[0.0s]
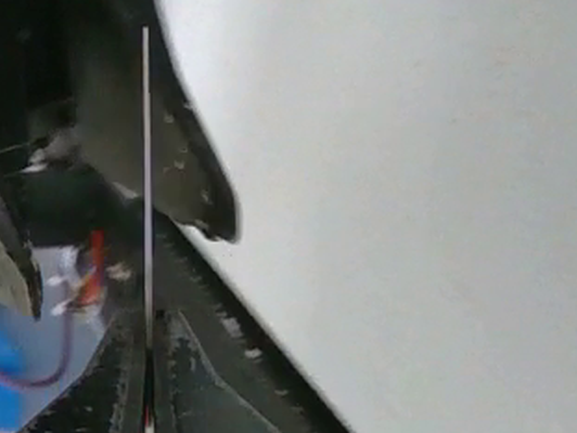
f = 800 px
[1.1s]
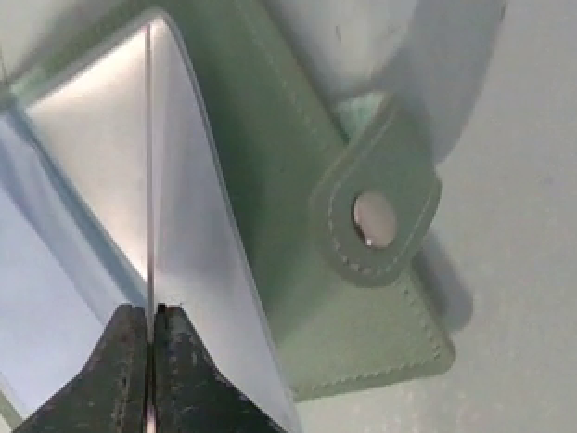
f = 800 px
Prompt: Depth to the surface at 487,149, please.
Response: 162 mm.

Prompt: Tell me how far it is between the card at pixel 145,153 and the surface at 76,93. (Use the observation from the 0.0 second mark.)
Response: 39 mm.

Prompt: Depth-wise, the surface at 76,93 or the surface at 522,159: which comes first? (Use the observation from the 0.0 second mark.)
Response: The surface at 76,93.

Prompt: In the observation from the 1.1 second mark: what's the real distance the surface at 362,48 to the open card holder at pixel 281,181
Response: 33 mm.

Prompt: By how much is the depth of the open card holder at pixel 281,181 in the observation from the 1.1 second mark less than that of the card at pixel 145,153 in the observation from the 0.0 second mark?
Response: 30 mm.

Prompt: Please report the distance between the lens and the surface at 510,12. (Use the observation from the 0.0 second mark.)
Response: 324 mm.

